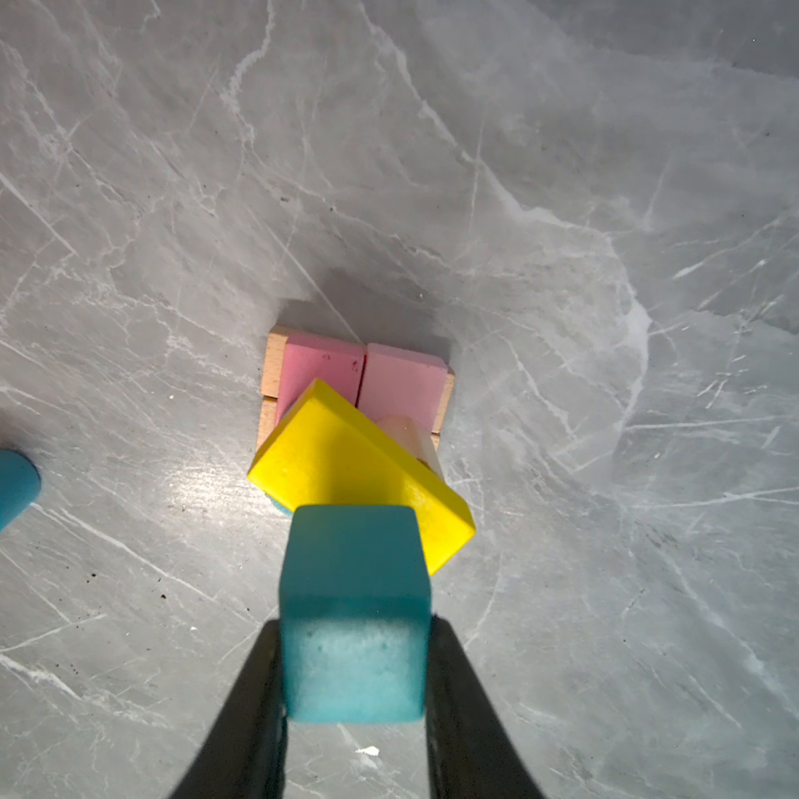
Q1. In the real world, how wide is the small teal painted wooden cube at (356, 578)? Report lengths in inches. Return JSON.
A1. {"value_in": 1.1}

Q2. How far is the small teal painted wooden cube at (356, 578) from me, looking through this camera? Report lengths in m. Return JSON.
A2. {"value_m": 0.089}

